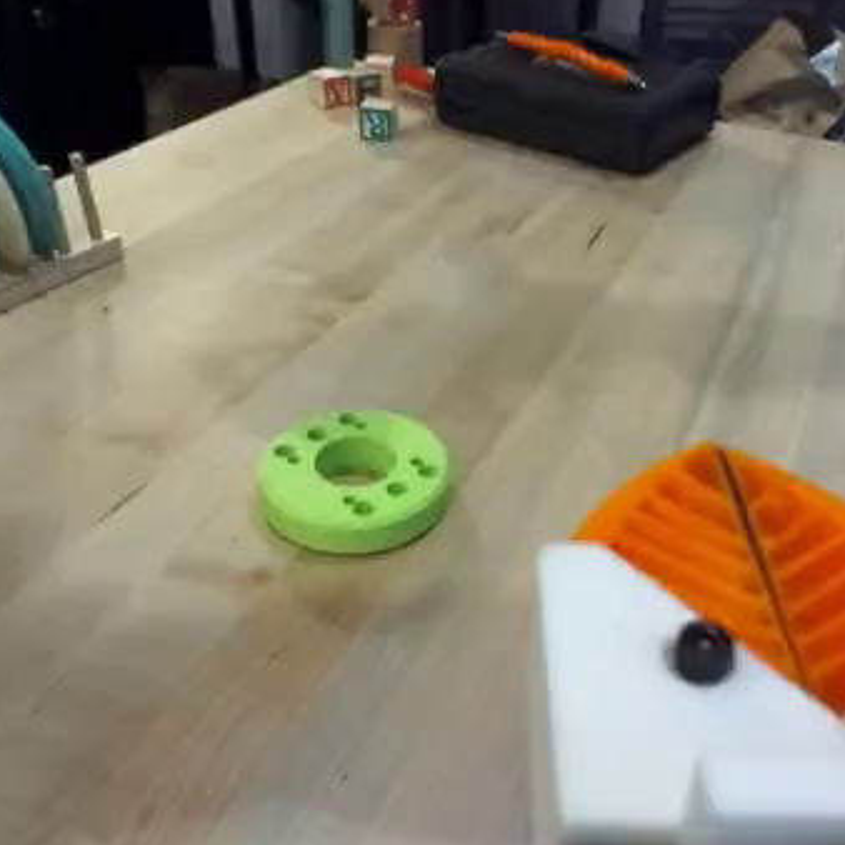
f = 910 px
**Question:** Can you tell whether the lime-green disc at (353,486) is broader than 5 cm? Answer yes or no.
**Answer:** yes

**Question:** depth from camera for the lime-green disc at (353,486)
Tell me briefly.
**Answer:** Looks like 43.0 cm.

